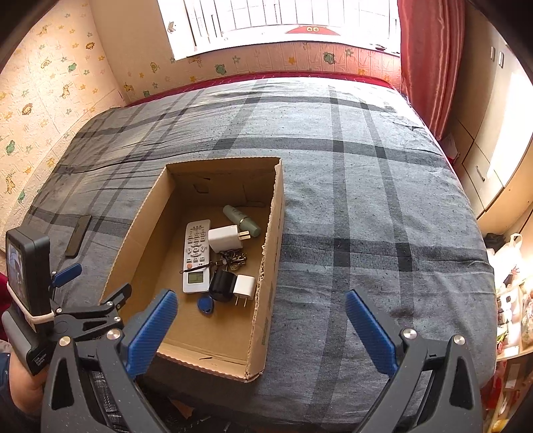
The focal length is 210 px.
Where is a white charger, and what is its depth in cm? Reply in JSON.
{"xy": [226, 238], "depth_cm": 31.7}
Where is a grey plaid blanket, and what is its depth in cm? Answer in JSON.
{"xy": [378, 217], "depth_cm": 33.7}
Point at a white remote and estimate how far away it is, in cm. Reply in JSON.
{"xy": [197, 245], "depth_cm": 33.7}
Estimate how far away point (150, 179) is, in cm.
51.5
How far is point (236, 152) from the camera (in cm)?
50.2
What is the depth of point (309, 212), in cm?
37.1
